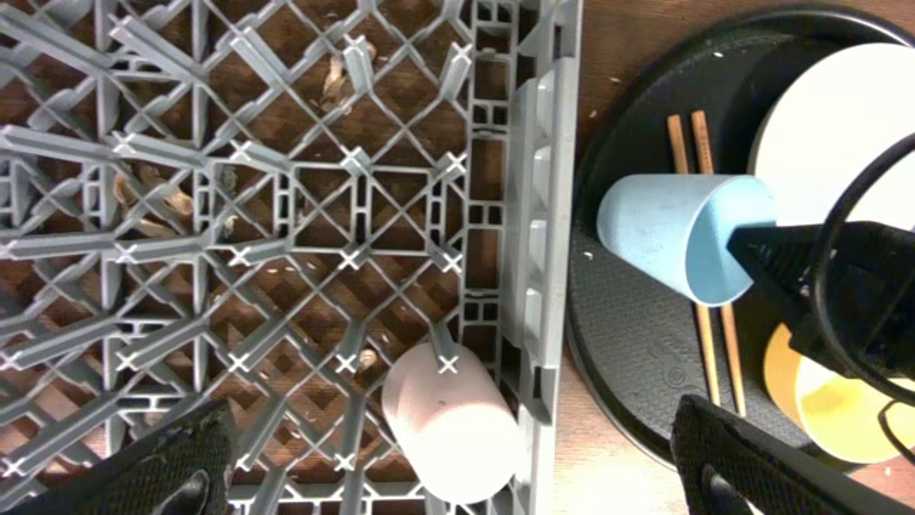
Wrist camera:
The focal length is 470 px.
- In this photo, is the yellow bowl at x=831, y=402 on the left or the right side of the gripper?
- right
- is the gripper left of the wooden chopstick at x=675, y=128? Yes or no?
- yes
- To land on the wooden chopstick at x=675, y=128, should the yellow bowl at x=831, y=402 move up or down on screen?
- up
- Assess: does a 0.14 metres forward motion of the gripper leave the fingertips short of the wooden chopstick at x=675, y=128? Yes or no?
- yes
